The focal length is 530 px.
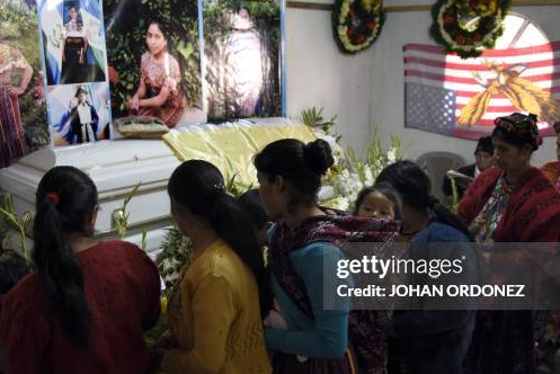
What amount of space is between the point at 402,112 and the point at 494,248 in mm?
3201

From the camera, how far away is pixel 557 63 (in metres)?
4.19

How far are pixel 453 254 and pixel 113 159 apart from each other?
1625 mm

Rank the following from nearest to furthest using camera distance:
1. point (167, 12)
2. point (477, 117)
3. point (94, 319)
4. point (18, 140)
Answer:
1. point (94, 319)
2. point (18, 140)
3. point (167, 12)
4. point (477, 117)

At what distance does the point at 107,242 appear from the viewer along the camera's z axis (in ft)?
4.13

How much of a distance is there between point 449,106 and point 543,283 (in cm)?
289

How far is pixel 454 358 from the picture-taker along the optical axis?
1.70 metres

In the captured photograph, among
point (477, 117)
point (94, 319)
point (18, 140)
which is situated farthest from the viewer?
point (477, 117)

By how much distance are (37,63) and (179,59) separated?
3.05ft

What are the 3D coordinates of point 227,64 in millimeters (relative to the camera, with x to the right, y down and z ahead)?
(-367, -845, 3687)

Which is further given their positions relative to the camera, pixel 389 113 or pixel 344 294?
pixel 389 113

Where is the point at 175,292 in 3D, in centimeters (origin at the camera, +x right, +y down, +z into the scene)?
(-27, 27, 133)

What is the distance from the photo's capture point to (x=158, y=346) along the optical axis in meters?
1.39

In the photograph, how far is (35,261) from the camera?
1086 millimetres

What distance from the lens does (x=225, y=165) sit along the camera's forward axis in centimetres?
284

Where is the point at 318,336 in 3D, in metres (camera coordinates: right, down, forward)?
(0.09, 0.36, 1.27)

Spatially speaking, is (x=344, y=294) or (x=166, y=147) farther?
(x=166, y=147)

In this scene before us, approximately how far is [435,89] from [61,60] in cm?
327

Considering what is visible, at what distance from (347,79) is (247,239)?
3839mm

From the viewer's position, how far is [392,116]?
5191 millimetres

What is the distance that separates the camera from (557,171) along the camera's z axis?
8.97 ft

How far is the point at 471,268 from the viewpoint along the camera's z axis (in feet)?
5.31

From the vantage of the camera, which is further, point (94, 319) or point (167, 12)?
point (167, 12)
